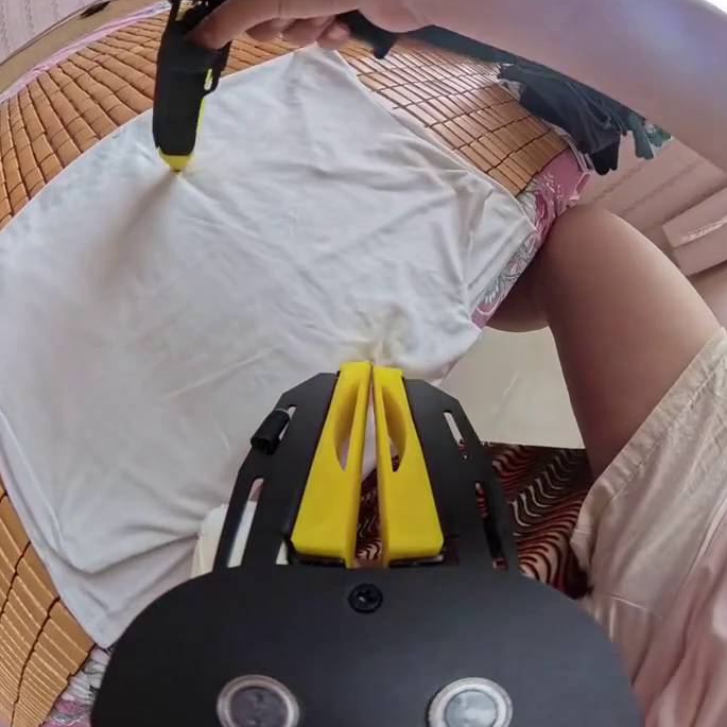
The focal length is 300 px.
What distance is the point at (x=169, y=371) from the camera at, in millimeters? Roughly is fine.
162 mm.
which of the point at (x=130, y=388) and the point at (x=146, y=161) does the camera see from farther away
The point at (x=146, y=161).
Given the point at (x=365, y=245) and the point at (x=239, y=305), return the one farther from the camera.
The point at (x=365, y=245).
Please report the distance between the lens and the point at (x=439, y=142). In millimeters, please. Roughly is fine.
267 mm.
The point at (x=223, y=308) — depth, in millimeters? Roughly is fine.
178 mm.
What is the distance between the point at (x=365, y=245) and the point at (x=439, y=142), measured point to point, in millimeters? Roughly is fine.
182 mm.
